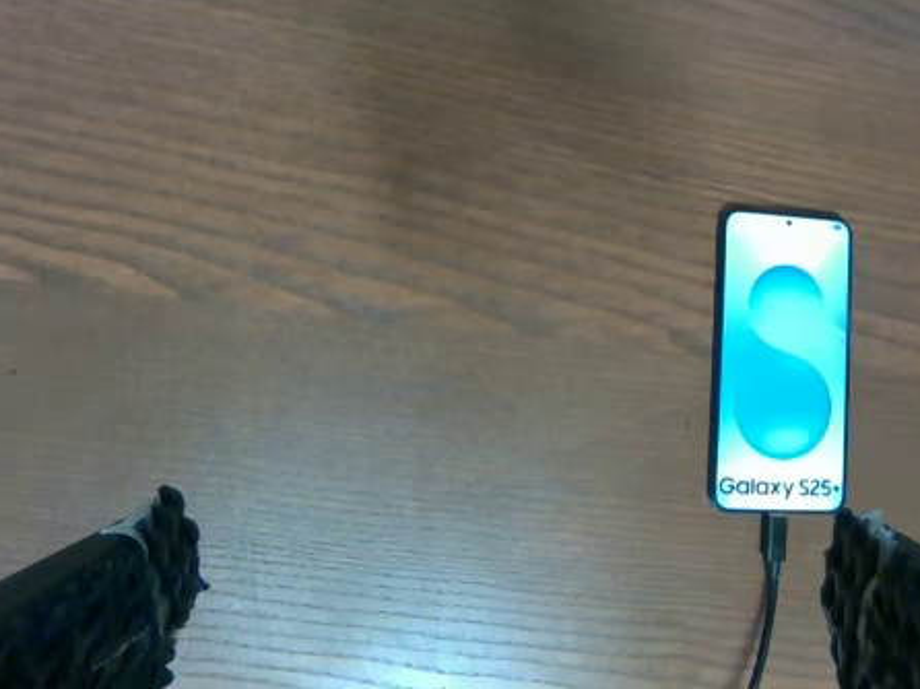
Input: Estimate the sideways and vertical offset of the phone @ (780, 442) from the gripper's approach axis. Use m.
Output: 0.138 m to the right and 0.140 m down
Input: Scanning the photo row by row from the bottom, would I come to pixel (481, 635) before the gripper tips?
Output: yes
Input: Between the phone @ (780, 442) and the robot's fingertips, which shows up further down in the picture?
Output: the robot's fingertips
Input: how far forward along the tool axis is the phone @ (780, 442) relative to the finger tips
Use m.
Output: about 0.215 m
